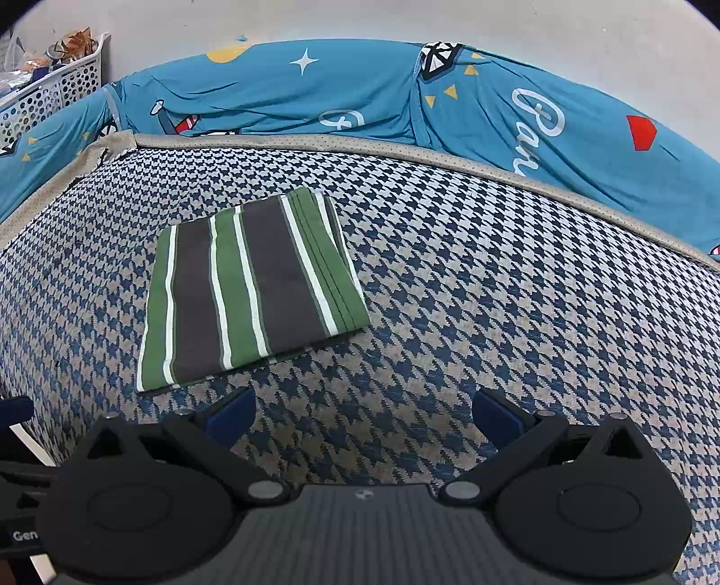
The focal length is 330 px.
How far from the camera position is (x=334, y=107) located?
43.7 centimetres

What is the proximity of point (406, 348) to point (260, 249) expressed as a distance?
161 mm

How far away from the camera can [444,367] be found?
0.774ft

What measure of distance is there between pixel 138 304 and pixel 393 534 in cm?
32.1

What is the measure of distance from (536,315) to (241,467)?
27.1cm

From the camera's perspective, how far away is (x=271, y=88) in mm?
443

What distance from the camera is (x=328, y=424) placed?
207mm

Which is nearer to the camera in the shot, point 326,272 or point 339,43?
point 326,272

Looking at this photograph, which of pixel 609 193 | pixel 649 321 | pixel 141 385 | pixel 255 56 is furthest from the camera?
pixel 255 56

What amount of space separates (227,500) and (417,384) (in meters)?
0.19

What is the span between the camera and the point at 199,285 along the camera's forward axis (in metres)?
0.28

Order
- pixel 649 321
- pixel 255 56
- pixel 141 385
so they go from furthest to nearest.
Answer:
pixel 255 56 → pixel 649 321 → pixel 141 385

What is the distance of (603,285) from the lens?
0.945 feet

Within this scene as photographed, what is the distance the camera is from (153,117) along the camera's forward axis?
514 mm

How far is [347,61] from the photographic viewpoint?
0.40 m

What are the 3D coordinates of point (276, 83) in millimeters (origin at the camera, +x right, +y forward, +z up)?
(-141, 437, 368)

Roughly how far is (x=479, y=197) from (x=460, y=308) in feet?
0.58

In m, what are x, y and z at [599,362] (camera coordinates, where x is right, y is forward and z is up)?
(0.203, 0.235, -0.044)

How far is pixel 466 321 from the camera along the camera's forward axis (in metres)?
0.26

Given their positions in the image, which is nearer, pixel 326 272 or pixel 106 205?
pixel 326 272

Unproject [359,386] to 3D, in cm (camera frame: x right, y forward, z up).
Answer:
(-0.3, 22.5, -5.1)

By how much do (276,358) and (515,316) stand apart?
19.8 centimetres
